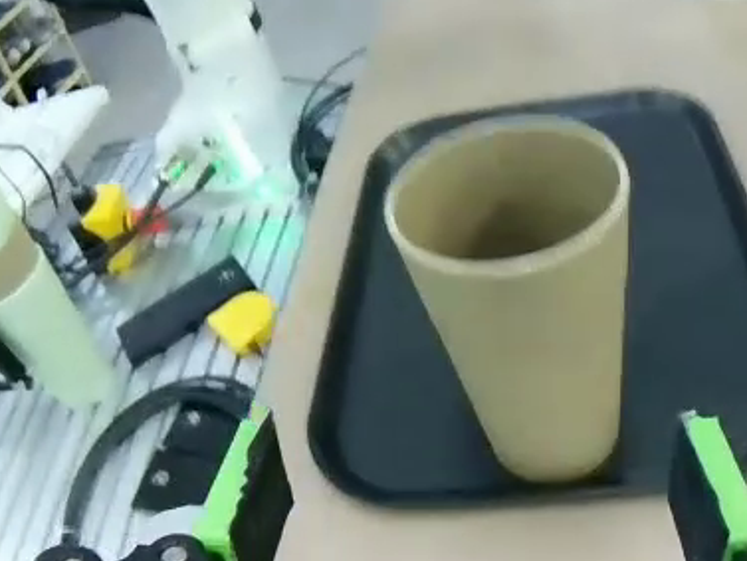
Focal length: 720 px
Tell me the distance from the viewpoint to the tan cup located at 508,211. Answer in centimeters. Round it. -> 30 centimeters
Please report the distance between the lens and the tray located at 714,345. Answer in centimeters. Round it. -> 37 centimeters
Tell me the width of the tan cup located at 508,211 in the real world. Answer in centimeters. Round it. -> 7 centimeters
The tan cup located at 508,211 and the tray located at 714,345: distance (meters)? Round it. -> 0.15 meters
